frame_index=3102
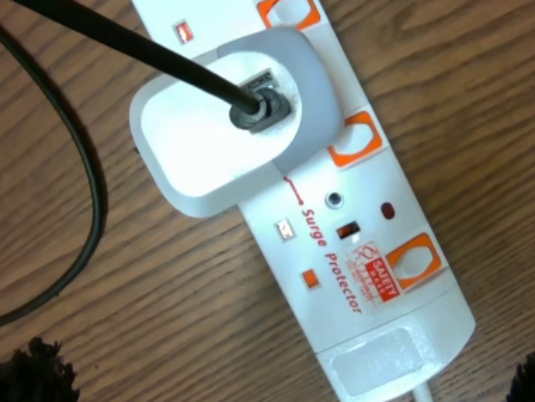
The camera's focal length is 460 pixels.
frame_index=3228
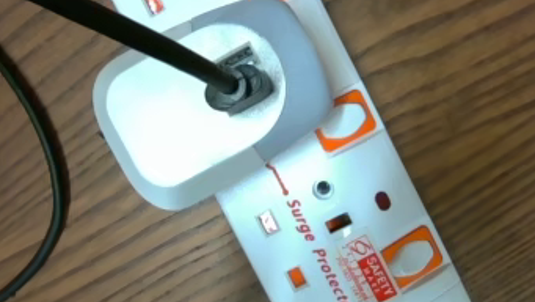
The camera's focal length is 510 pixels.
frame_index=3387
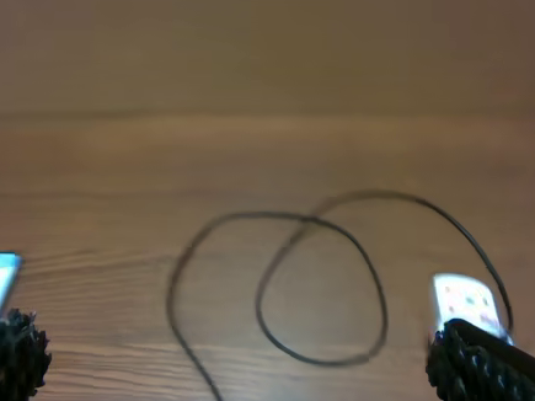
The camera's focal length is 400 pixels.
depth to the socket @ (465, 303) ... 46 centimetres.
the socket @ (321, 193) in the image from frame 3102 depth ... 18 centimetres.
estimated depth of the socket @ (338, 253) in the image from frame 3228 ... 17 centimetres.
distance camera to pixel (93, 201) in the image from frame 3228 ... 21 centimetres.
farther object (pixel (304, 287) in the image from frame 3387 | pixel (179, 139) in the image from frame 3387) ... Pixel (179, 139) in the image from frame 3387.
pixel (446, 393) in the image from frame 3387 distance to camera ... 9 centimetres.
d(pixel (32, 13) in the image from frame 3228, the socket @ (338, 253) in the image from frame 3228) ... 15 centimetres.
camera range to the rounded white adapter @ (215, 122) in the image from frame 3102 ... 15 centimetres.
